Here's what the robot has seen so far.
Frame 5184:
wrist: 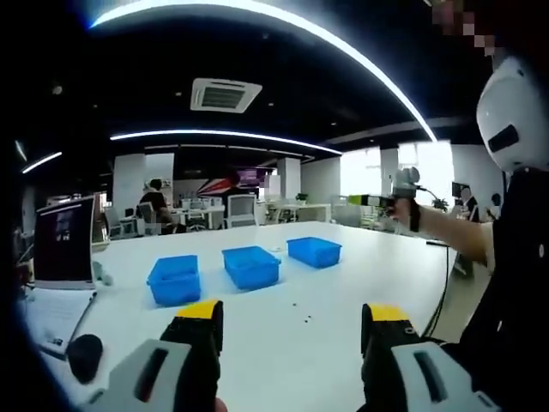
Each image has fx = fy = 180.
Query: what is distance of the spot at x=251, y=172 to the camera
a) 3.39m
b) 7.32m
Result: a
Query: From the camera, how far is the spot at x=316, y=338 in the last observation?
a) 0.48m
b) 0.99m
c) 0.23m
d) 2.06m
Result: c
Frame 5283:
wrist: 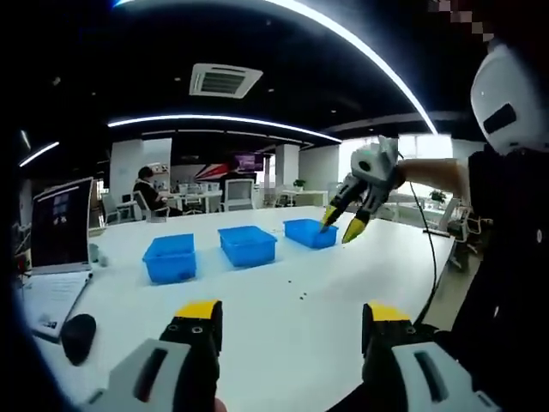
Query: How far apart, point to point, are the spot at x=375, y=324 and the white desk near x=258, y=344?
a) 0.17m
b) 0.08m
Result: a
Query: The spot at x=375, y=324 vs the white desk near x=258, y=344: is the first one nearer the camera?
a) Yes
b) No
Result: a
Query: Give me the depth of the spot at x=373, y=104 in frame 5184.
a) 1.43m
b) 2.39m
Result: b
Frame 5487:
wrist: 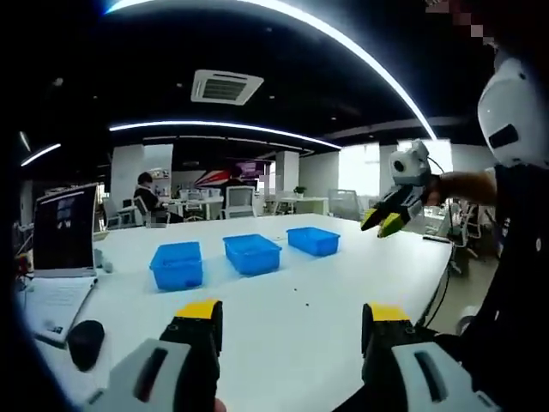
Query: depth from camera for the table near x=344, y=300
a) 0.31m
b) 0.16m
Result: a
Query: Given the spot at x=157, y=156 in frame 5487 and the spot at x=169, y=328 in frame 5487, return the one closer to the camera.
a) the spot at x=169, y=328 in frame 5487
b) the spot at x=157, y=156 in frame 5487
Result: a
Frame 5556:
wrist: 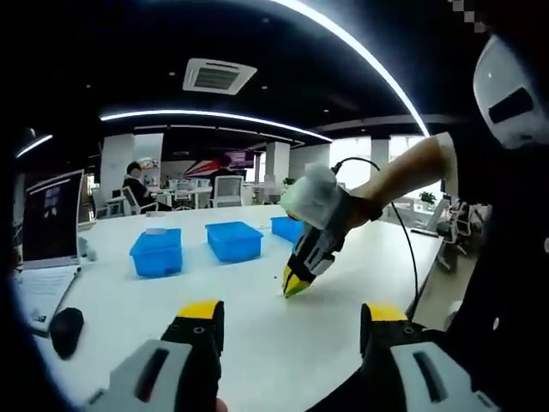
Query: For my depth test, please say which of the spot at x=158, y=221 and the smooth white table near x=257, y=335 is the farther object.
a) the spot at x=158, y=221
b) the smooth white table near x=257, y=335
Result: a
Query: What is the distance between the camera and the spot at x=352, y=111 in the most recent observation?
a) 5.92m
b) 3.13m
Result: b
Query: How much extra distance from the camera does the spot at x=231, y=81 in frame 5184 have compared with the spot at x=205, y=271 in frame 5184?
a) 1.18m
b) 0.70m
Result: a
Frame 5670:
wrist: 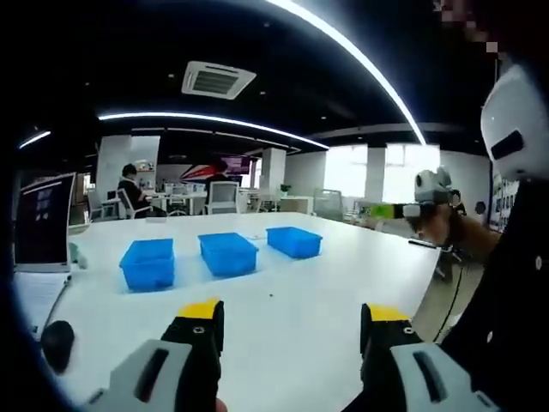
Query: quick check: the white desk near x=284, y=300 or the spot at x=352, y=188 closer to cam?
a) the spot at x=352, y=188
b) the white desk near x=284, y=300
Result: b
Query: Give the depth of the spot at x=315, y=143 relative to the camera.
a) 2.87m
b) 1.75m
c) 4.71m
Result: c
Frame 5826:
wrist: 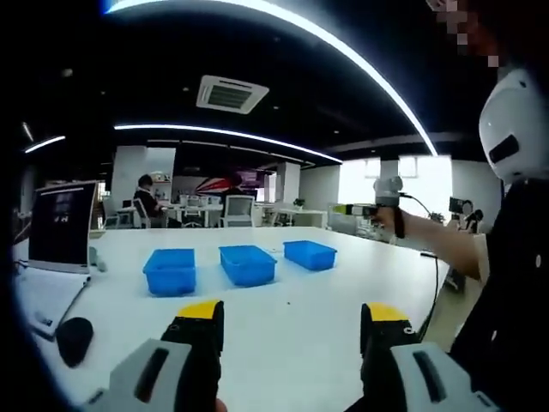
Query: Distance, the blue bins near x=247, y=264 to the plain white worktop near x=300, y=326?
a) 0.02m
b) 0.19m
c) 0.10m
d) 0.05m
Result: b
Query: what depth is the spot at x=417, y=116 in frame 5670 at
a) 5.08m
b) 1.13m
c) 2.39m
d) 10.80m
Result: c
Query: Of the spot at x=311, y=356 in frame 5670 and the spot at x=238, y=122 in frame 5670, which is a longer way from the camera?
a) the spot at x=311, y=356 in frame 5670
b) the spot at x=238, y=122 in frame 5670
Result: b
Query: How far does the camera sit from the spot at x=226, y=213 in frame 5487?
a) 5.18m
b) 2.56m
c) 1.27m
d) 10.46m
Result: b
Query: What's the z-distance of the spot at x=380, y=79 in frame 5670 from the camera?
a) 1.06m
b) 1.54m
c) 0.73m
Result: b
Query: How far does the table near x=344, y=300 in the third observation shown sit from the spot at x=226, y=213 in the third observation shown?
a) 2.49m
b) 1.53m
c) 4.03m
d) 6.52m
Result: a
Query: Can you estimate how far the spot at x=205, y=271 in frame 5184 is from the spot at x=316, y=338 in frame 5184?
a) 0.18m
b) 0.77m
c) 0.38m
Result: c
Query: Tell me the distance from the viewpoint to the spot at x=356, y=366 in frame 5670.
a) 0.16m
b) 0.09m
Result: a
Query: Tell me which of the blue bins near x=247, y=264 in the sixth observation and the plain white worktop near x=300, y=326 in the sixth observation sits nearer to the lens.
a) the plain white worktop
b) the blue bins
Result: a
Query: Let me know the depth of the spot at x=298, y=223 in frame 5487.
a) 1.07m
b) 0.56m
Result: a
